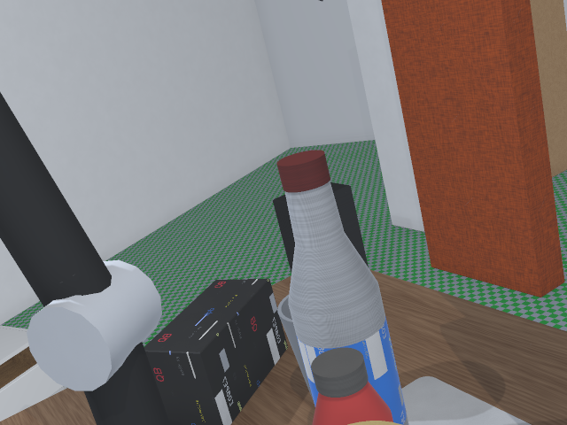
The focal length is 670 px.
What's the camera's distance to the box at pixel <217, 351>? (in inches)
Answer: Approximately 21.9 inches.
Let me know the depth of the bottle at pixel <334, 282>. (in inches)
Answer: Approximately 16.2 inches.
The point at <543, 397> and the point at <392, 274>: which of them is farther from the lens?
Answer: The point at <392, 274>.
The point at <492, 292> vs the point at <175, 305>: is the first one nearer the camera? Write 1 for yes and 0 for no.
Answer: 1
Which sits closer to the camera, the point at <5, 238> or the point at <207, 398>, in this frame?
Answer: The point at <5, 238>.
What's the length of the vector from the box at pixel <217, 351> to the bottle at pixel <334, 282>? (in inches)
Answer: Approximately 7.2 inches.
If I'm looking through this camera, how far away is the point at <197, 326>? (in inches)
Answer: Approximately 22.9 inches.
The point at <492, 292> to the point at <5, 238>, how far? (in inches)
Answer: Approximately 74.2 inches.
